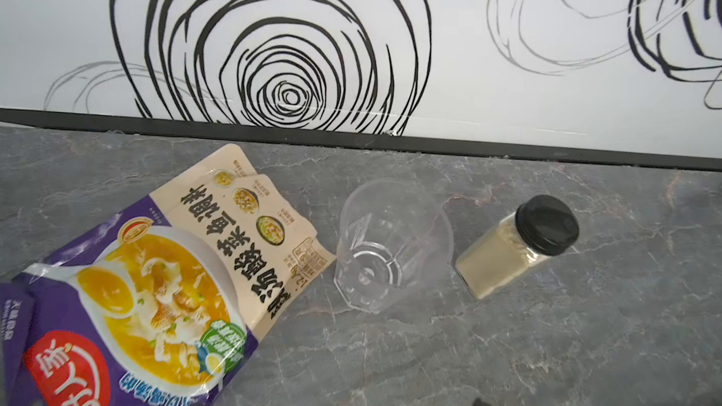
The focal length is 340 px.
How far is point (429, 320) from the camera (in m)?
0.31
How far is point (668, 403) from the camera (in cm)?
31.6
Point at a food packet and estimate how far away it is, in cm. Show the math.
Position in the image: (135, 320)
Endpoints: (83, 234), (215, 398)
Size in the image = √((215 − 83)² + (398 − 234)²) = 211 px
Physical size ≈ 16.1 cm
Depth = focal length × physical size / size in the image = 340 × 16.1 / 211 = 25.9 cm
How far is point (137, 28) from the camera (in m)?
0.31
